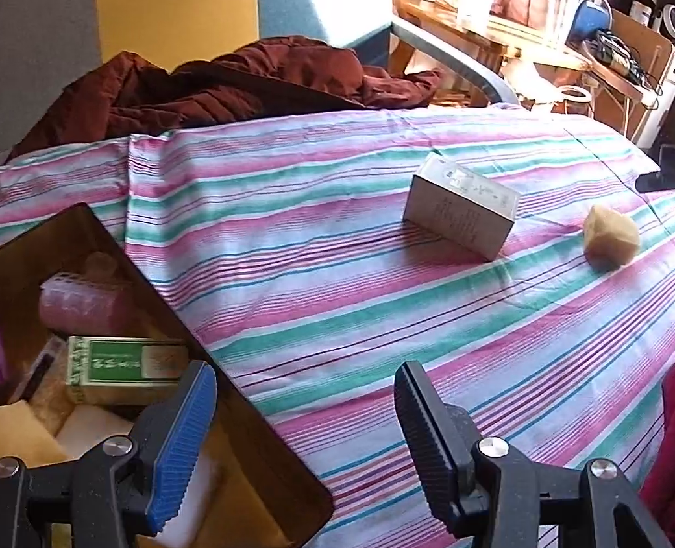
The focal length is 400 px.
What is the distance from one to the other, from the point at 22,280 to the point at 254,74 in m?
0.42

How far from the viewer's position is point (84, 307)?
215 mm

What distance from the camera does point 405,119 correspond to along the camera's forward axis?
497mm

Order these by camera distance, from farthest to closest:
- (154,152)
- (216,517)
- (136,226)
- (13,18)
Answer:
(13,18) > (154,152) > (136,226) > (216,517)

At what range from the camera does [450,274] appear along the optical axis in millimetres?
325

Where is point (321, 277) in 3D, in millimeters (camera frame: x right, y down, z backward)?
(-12, 3, -302)

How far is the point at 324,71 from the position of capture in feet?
1.82

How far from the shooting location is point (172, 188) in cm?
35.6

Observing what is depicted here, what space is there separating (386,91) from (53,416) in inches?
24.12

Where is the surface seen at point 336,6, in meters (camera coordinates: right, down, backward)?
(0.011, -0.665, -0.837)

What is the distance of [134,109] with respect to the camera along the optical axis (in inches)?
18.92

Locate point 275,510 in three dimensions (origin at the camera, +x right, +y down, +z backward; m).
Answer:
(-0.031, 0.130, -0.190)

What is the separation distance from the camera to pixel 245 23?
783 mm

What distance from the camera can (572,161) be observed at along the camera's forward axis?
51.1 centimetres

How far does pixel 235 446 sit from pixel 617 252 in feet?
1.34

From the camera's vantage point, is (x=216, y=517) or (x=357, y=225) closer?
(x=216, y=517)

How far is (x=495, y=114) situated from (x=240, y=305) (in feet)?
1.67

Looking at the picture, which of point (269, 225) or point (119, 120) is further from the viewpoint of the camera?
point (119, 120)

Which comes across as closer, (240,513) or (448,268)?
(240,513)

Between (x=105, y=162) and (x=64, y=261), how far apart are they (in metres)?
0.16

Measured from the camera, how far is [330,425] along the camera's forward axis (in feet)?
0.74

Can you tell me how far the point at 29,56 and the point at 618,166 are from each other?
1.21 metres

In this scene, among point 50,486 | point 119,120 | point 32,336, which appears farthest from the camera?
point 119,120
